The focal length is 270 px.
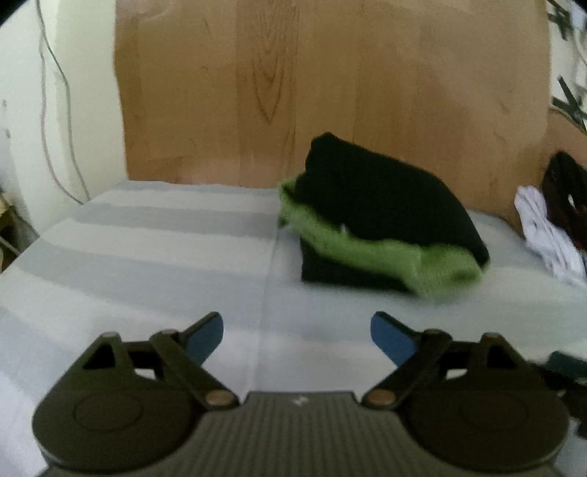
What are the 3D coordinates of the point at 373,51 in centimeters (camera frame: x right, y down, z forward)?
(10.9, -28.5, 31.0)

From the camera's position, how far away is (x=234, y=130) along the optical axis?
0.41 metres

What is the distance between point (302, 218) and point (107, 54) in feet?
1.70

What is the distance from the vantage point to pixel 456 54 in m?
0.28

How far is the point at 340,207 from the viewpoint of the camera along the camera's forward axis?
0.714 feet

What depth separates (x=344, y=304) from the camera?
8.16 inches

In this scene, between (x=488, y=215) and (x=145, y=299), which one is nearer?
(x=145, y=299)

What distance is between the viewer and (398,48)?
300 mm

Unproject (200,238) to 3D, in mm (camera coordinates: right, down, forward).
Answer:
(-104, -8, 273)

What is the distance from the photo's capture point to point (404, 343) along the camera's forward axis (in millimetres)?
103

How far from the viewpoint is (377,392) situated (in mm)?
60

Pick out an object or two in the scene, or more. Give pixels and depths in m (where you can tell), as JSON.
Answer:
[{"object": "wooden headboard", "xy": [330, 92], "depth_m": 0.357}, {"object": "grey striped bed sheet", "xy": [154, 250], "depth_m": 0.254}, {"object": "cable", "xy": [69, 110]}]

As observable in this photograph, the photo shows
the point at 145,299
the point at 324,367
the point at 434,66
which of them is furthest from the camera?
the point at 434,66

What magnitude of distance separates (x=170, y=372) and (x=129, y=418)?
0.081ft

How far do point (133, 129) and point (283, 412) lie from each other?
1.783ft

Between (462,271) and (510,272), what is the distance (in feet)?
0.41

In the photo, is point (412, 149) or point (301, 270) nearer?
point (301, 270)

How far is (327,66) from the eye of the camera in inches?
13.17
